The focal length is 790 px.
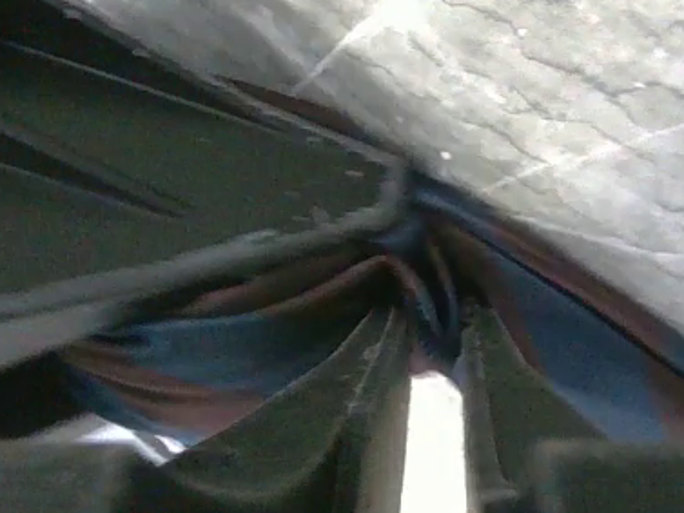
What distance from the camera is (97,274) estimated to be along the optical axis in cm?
12.0

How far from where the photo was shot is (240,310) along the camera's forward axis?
140 mm

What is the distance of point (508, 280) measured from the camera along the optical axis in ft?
0.461

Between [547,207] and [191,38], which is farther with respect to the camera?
[191,38]

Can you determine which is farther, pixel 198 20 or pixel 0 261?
pixel 198 20

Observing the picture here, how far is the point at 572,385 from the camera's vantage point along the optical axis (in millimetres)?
143

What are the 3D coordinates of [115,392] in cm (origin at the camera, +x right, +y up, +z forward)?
(-4.0, -2.4, 15.1)

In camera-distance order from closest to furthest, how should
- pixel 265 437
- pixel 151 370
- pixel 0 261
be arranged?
pixel 265 437 < pixel 0 261 < pixel 151 370

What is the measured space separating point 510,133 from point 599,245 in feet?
0.081

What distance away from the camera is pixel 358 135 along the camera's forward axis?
0.486 ft

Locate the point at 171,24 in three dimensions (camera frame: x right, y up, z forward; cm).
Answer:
(-3.3, 4.6, 16.0)

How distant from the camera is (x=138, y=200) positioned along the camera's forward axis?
12.6cm

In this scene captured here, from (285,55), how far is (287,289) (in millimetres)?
42

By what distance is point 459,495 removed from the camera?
243 mm

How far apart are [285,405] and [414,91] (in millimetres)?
60

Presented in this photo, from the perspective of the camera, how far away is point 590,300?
134mm

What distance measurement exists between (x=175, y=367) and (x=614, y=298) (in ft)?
0.257

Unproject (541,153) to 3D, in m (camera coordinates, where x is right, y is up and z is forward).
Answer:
(0.032, 0.016, 0.121)

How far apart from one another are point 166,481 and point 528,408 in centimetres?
5.5

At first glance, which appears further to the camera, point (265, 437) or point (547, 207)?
point (547, 207)

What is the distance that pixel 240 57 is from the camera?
0.504ft

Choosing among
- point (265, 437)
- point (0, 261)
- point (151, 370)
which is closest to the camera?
point (265, 437)

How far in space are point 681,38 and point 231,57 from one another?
91 millimetres
